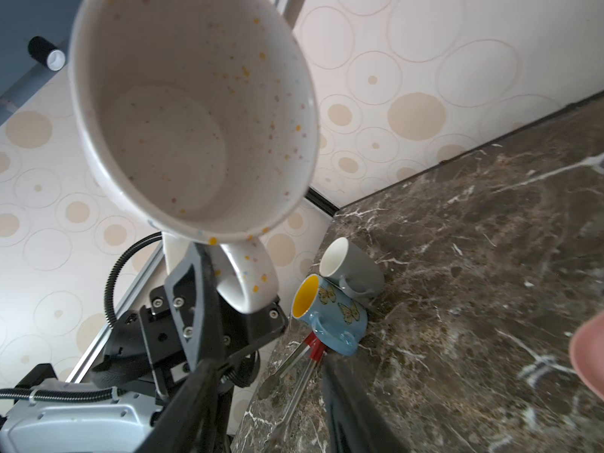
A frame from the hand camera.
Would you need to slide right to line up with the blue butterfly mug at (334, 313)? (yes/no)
Yes
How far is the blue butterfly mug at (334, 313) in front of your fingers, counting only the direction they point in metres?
About 0.256 m
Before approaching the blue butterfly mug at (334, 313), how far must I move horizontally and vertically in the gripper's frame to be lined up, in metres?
Right by 0.111 m / down by 0.231 m
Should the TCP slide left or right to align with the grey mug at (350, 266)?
Right
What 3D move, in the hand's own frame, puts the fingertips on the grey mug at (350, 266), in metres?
Right by 0.142 m / down by 0.171 m / forward by 0.299 m
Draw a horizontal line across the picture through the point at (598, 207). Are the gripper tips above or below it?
Below
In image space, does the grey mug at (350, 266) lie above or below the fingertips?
Above
